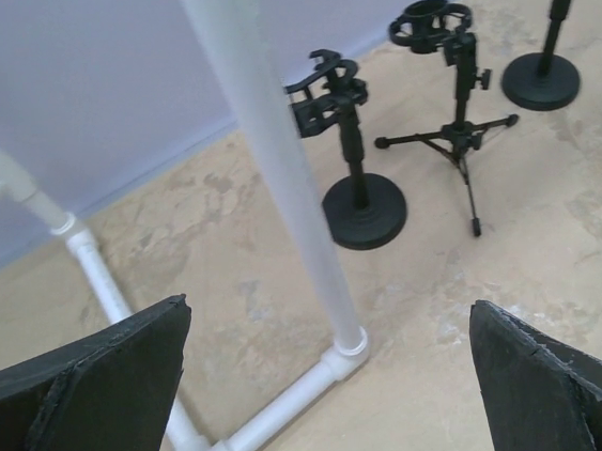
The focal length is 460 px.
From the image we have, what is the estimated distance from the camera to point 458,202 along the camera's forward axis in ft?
1.84

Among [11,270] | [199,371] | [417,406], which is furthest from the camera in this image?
[11,270]

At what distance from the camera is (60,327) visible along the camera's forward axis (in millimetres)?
593

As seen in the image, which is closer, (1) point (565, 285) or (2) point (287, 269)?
(1) point (565, 285)

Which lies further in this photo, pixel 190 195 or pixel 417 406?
pixel 190 195

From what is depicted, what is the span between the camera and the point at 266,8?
648mm

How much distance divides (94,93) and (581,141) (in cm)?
63.0

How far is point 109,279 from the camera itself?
1.932 feet

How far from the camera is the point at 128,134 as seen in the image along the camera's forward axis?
67.0cm

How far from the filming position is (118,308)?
55.9cm

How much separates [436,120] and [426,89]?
0.07 m

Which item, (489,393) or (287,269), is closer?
(489,393)

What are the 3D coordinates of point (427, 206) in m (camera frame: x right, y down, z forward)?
(0.160, -0.024, 0.568)

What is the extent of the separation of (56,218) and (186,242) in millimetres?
157

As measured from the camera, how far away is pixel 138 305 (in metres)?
0.58

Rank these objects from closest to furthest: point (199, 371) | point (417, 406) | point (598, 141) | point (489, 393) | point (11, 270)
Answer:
point (489, 393)
point (417, 406)
point (199, 371)
point (598, 141)
point (11, 270)

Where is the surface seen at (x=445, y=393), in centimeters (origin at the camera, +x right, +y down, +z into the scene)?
(14.6, 17.0, 44.7)

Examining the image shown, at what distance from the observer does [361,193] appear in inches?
21.47

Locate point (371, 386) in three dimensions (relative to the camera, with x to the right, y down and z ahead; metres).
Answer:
(0.074, 0.166, 0.468)

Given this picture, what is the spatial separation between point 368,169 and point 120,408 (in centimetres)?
54.4

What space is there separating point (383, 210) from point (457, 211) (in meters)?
0.09

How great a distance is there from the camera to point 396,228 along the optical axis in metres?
0.55

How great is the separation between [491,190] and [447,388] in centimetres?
25.4
